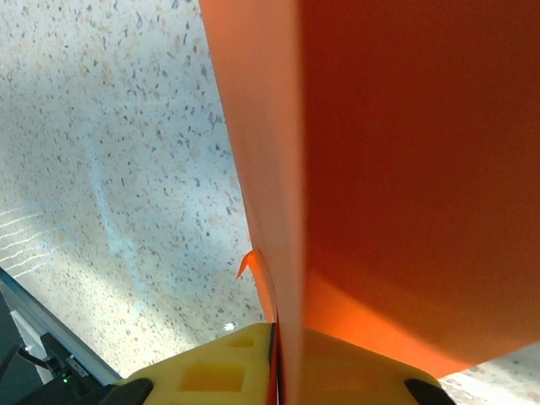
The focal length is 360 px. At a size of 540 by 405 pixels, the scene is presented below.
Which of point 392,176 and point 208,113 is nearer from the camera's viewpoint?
point 392,176

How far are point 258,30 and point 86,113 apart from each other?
123 millimetres

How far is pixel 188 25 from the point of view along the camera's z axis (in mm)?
110

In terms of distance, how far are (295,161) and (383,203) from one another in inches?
0.90

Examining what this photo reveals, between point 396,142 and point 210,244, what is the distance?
9.0 centimetres

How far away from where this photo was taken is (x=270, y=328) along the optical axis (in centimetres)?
8.3

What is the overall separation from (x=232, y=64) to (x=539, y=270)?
0.283 feet

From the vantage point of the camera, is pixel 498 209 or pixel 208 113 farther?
pixel 208 113

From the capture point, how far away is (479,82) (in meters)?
0.064

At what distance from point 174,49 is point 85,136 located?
9.3 centimetres

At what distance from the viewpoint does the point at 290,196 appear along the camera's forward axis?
0.308 ft

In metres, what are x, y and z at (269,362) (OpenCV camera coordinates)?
(0.000, 0.030, 0.068)

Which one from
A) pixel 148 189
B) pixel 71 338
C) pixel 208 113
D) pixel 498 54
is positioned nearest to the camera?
pixel 498 54

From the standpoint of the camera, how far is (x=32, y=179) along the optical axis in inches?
10.58

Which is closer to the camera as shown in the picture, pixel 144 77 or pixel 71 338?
pixel 144 77

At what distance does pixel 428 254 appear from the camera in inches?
3.14

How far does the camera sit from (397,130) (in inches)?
2.95

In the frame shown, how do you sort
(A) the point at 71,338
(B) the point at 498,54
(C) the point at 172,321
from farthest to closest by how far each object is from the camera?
(A) the point at 71,338, (C) the point at 172,321, (B) the point at 498,54

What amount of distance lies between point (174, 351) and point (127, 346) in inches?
2.93

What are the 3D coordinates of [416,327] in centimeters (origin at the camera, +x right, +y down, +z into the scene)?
(3.6, 3.1, 8.8)

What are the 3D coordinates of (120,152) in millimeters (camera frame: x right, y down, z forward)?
(-69, -23, 166)

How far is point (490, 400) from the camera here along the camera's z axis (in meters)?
0.088

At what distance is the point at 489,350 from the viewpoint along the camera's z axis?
0.082m
